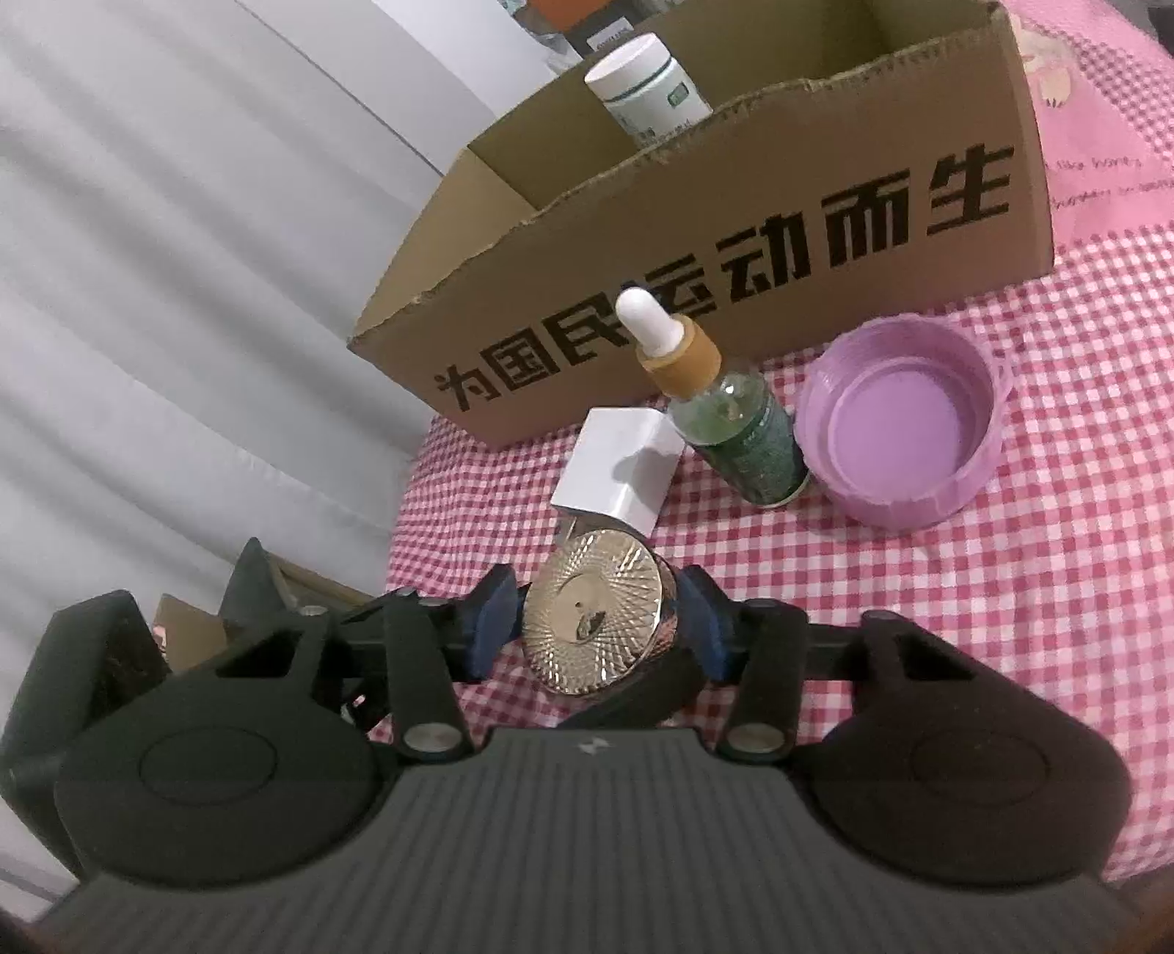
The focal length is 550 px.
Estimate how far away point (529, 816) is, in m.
0.045
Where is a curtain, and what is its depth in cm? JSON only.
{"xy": [184, 293], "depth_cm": 87.4}
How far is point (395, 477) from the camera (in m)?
1.272
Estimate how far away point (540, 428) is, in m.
0.298
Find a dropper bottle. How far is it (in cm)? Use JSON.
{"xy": [742, 432], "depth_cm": 16.0}
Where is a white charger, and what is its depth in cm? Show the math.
Pixel: (621, 469)
Endpoints: (602, 515), (643, 407)
Apparent size = √((643 - 602)² + (515 - 407)²) = 116 px
Actual size ≈ 4.7 cm
Depth = focal length · actual size / apparent size = 550 · 4.7 / 116 = 22.3 cm
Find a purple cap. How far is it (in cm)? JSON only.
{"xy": [903, 417], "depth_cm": 17.1}
